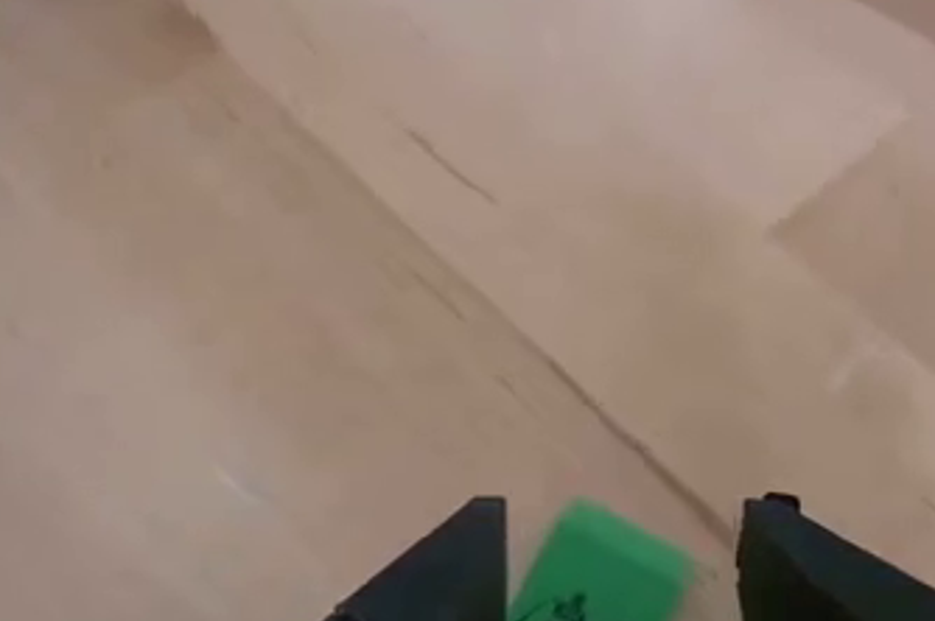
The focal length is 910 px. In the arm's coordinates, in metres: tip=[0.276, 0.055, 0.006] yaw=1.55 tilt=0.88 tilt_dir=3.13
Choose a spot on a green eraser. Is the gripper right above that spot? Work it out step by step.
Green eraser: at (594, 608)
Going straight down, the gripper lands at: (623, 584)
Offset right in the image ≈ -0.004 m
Offset up in the image ≈ -0.003 m
Image right, in the arm's axes = (cos(yaw), sin(yaw)) = (cos(1.55), sin(1.55)) = (0.021, 1.000)
Image up, in the arm's axes = (-sin(yaw), cos(yaw)) = (-1.000, 0.021)
Move = offset right × image right + offset up × image up = -0.004 × (0.021, 1.000) + (-0.003) × (-1.000, 0.021) = (0.003, -0.004) m
New position = tip + move = (0.276, 0.055) + (0.003, -0.004) = (0.279, 0.051) m
Distance to move = √(0.003² + (-0.004)²) = 0.005 m
Lined up (within 0.02 m)? 0.005 < 0.02, so yes
